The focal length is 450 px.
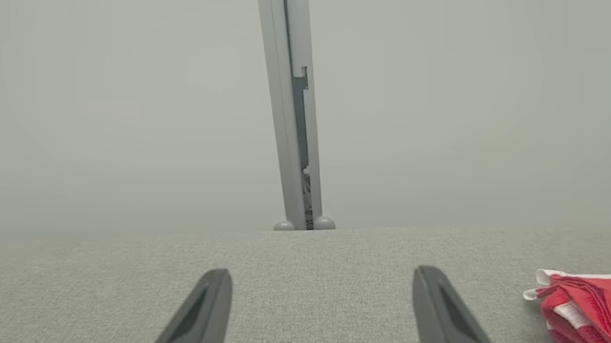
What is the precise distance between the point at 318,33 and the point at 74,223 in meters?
0.564

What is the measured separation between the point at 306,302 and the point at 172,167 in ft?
1.673

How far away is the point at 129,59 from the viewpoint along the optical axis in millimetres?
741

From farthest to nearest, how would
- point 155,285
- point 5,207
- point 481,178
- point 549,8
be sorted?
1. point 5,207
2. point 481,178
3. point 549,8
4. point 155,285

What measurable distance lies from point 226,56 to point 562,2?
1.615 feet

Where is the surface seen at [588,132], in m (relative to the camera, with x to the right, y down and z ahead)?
(0.451, -0.062, 0.721)

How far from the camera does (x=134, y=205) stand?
0.831 metres

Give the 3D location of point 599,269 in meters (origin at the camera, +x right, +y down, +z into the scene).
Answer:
(0.264, 0.087, 0.387)

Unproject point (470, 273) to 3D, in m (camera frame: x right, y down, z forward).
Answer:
(0.146, 0.090, 0.389)

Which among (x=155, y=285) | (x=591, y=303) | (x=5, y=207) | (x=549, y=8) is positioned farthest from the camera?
(x=5, y=207)

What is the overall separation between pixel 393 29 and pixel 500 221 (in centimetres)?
37.6

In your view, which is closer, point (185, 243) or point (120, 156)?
point (185, 243)

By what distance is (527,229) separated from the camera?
478mm

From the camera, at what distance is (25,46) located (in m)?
0.747

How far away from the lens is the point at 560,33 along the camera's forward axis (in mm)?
679

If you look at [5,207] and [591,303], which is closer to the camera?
[591,303]

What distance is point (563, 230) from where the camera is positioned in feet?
1.560

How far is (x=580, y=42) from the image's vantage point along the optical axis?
680mm

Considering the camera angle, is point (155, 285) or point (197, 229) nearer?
point (155, 285)

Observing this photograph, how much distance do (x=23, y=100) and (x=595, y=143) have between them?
94.0cm

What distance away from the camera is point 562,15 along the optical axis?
26.39 inches

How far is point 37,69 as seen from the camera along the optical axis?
0.759 m

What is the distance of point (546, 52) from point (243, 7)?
1.482ft
